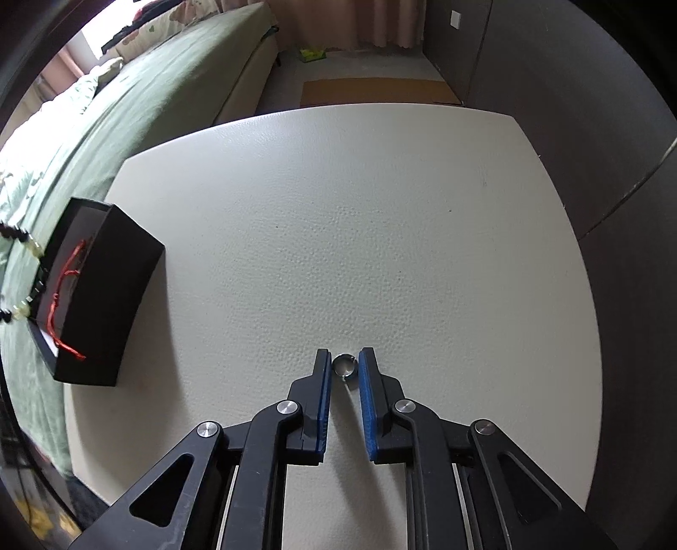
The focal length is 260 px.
Query: Which is nearer to the camera, would you say: the surface at column 518, row 137 or the surface at column 361, row 370?
Result: The surface at column 361, row 370.
Query: How far into the scene is the white table seen at column 339, row 212, counting from the camera, in cm?
Result: ~15.2 centimeters.
Query: The surface at column 488, row 270 and the surface at column 229, row 129: how much farther off is the second one, in cm?
Result: ~5.6 centimeters.
Query: Please compare the surface at column 550, row 271 and the surface at column 350, row 116 and say which is nearer to the camera.
Result: The surface at column 550, row 271.
Query: What distance separates the surface at column 332, row 240 from the camera, in cm?
Result: ~14.7 centimeters.
